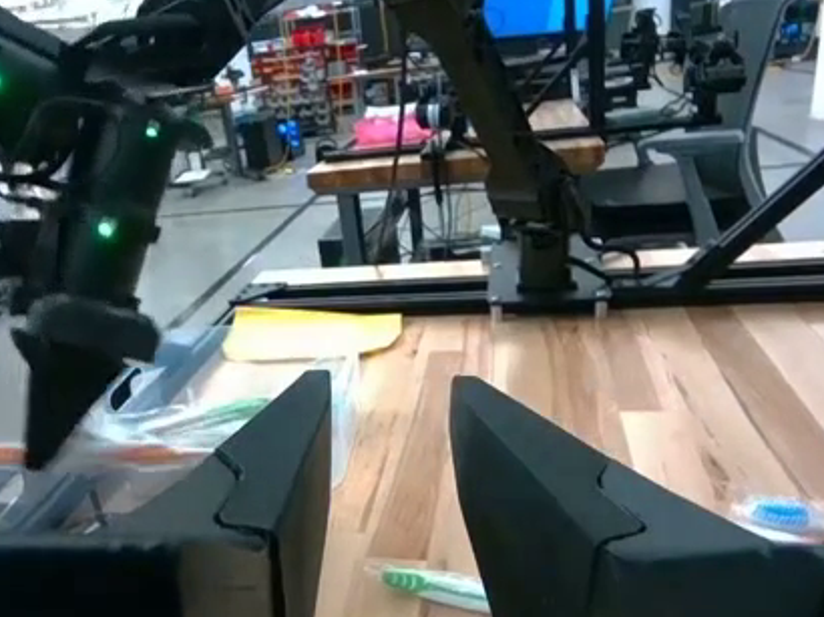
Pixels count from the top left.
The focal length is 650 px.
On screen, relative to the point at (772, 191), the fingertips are lower.
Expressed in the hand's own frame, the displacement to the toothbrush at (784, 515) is 26.4 cm to the right, 20.3 cm down and 23.1 cm forward.
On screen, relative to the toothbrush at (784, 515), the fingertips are higher.
